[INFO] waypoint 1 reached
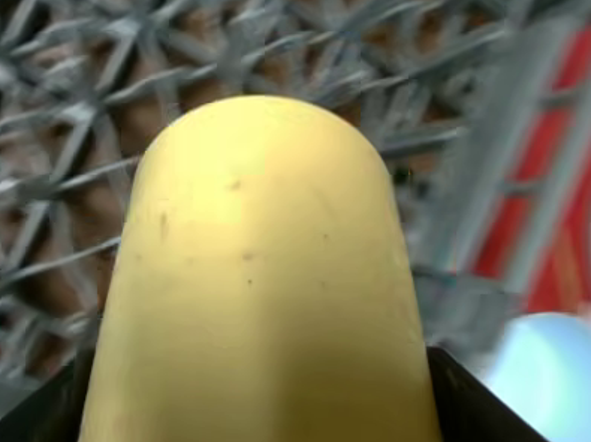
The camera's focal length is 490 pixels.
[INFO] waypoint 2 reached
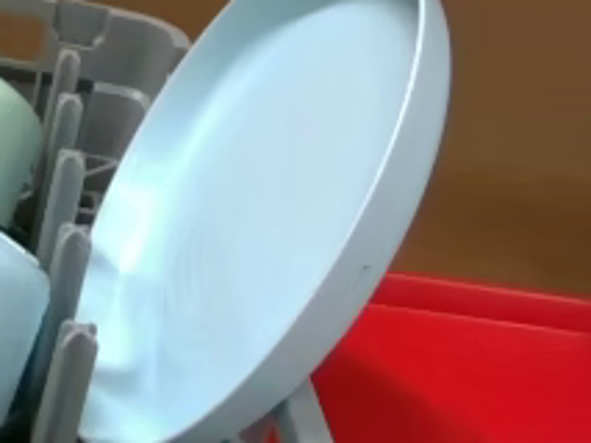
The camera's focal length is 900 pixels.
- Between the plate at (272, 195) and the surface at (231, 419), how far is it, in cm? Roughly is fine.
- 10 centimetres
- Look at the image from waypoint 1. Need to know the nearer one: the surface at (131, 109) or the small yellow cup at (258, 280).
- the small yellow cup at (258, 280)
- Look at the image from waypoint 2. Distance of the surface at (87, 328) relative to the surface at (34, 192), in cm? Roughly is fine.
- 19 centimetres
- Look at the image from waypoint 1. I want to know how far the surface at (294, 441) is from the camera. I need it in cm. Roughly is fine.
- 6 centimetres
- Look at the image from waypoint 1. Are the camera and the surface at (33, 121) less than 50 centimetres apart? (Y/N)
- Y
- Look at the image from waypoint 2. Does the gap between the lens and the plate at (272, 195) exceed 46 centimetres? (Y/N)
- N
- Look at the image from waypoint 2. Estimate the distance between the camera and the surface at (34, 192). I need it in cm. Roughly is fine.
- 42 centimetres
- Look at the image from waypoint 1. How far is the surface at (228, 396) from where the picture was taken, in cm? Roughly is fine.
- 7 centimetres
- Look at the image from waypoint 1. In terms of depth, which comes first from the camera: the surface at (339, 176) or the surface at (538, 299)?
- the surface at (339, 176)
